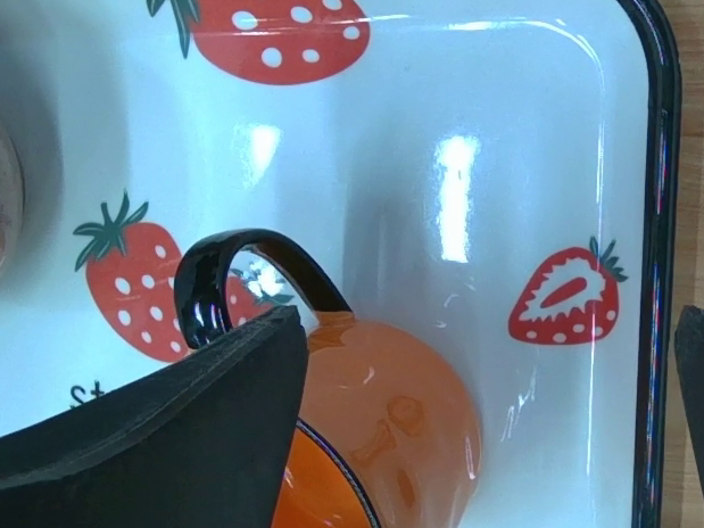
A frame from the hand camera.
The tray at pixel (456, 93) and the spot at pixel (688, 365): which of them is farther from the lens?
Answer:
the tray at pixel (456, 93)
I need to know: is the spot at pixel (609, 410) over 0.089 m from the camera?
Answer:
Yes.
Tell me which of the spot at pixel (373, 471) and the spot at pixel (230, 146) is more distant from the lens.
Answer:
It would be the spot at pixel (230, 146).
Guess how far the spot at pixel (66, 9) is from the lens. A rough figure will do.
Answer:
0.28 m from the camera.
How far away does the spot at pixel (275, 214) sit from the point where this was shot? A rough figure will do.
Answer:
That's 0.27 m.
